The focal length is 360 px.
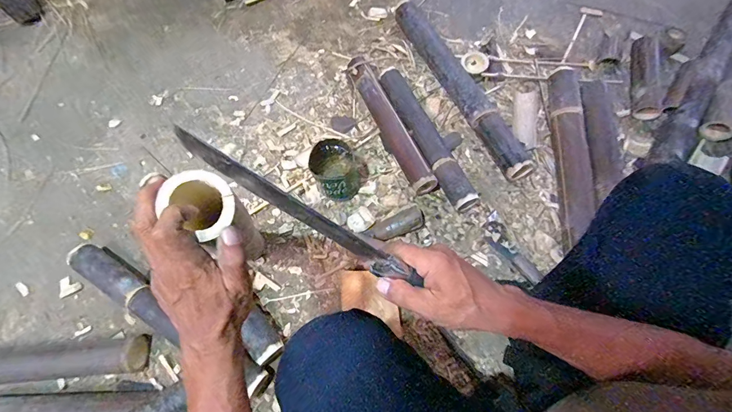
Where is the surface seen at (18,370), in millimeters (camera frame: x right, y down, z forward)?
(-695, 329, 721)

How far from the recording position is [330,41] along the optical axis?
1027mm

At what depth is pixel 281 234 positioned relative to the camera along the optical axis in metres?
0.827

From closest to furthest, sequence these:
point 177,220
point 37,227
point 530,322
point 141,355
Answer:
point 177,220
point 530,322
point 141,355
point 37,227

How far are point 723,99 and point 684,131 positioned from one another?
0.330 ft

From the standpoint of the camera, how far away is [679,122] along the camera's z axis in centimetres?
85.1

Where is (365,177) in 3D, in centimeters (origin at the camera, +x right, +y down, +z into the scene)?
(-0.2, -7.0, 86.6)

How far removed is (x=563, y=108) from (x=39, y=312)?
1.253m

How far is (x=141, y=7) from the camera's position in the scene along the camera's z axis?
1.090 meters

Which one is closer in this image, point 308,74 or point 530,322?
point 530,322

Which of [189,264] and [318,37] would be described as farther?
[318,37]

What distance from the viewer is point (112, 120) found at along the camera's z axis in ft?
3.069

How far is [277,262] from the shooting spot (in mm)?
807

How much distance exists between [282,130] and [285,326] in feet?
1.578

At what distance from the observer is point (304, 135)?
91.8 centimetres

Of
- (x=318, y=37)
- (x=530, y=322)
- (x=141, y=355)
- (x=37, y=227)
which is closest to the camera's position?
(x=530, y=322)

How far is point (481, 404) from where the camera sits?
1.573 feet

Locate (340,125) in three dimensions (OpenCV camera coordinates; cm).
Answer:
(-6.6, -20.5, 92.1)

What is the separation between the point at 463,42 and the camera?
3.311 ft

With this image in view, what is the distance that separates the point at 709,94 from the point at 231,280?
1.101 m

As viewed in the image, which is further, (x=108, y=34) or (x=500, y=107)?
(x=108, y=34)

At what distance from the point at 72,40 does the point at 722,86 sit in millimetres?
1683

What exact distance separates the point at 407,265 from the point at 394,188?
19.83 inches
